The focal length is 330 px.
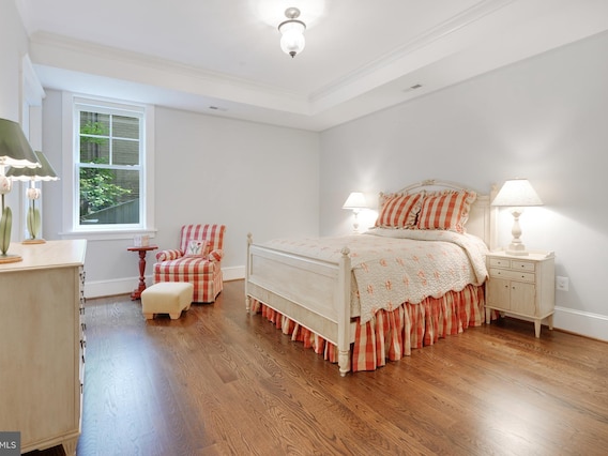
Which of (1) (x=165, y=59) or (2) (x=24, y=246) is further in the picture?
(1) (x=165, y=59)

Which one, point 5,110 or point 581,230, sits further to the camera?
point 581,230

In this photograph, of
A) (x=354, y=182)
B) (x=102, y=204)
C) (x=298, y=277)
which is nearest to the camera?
(x=298, y=277)

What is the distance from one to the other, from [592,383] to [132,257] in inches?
180

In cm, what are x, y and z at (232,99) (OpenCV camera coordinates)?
(-91, -163, 412)

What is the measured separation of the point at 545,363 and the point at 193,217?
13.6 feet

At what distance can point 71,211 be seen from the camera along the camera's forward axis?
3805mm

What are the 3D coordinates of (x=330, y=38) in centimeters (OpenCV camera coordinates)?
(25, -183, 318)

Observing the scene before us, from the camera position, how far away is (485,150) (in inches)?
140

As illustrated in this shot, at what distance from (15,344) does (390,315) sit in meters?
2.12

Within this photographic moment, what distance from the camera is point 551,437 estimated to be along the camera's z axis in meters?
1.62

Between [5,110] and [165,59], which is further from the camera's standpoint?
[165,59]

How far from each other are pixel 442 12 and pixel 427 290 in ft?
7.56

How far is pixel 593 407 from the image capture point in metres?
1.87

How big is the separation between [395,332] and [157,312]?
221cm

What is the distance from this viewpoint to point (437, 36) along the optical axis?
10.1 ft

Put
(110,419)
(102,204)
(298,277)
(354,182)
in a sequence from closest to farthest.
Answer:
1. (110,419)
2. (298,277)
3. (102,204)
4. (354,182)

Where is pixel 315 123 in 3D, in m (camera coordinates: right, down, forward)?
(0.17, -1.68, 5.29)

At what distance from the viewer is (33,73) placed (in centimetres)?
301

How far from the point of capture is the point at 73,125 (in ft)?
12.5

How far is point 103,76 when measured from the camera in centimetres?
332

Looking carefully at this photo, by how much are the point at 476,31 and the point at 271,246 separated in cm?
253

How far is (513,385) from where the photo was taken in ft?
6.85
